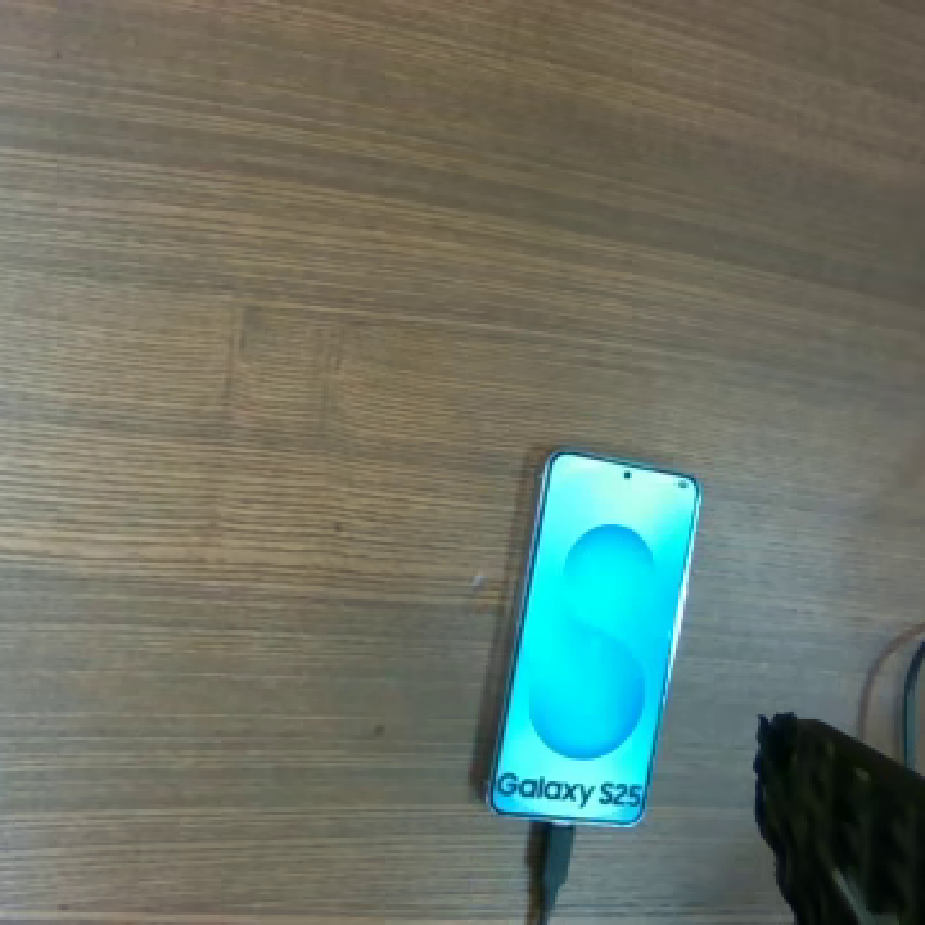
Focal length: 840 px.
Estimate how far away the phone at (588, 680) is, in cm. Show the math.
Physical span: about 14.5 cm
Opposite edges: (565, 821), (625, 461)
Span in the image = sqrt((625 - 565)^2 + (821 - 461)^2) = 365 px
Distance from the camera = focal length * physical span / span in the image = 840 * 14.5 / 365 = 33.4 cm
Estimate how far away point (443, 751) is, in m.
0.326
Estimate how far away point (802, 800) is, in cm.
9.0
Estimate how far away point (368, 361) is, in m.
0.316
